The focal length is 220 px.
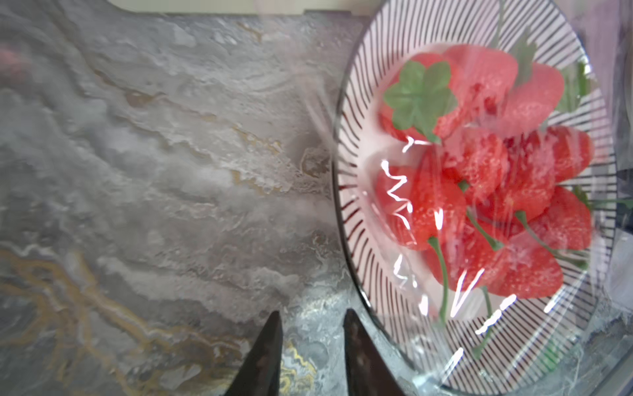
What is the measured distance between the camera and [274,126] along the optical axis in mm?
115

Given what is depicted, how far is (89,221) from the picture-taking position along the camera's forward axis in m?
0.090

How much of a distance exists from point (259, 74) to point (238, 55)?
0.041 ft

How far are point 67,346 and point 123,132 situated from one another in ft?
0.271

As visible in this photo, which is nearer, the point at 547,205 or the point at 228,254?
the point at 228,254

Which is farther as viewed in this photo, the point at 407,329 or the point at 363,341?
the point at 407,329

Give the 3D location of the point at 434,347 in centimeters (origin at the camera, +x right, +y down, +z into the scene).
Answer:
(5.8, 6.9, 10.7)

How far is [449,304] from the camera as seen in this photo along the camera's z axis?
0.408 feet

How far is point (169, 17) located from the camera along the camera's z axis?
3.99 inches

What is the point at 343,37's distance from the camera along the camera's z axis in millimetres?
129

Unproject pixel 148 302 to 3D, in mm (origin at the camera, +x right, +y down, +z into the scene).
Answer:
(-72, 44, 96)

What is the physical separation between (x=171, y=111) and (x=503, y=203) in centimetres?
17.2

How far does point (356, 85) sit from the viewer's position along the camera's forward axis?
0.306 ft

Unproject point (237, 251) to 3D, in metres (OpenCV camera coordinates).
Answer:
(-0.037, 0.026, 0.108)

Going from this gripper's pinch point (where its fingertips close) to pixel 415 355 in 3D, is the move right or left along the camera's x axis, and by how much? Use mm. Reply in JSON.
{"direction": "right", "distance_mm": 43}

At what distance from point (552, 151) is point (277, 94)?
15.8cm

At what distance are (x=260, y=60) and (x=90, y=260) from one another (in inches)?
4.42

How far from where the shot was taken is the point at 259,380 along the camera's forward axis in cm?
6.1

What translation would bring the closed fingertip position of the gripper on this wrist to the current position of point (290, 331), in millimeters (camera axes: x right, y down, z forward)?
(-12, 16, 19)

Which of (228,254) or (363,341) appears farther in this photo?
(228,254)

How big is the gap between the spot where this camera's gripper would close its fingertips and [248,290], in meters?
0.036

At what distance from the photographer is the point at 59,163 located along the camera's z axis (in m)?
0.088

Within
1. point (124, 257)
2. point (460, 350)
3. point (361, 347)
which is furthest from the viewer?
point (460, 350)

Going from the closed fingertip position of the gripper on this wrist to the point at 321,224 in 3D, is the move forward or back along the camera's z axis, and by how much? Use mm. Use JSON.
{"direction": "forward", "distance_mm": 26}

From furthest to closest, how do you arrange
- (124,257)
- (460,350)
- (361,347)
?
(460,350)
(124,257)
(361,347)

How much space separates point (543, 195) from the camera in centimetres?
11.7

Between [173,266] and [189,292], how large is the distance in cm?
1.3
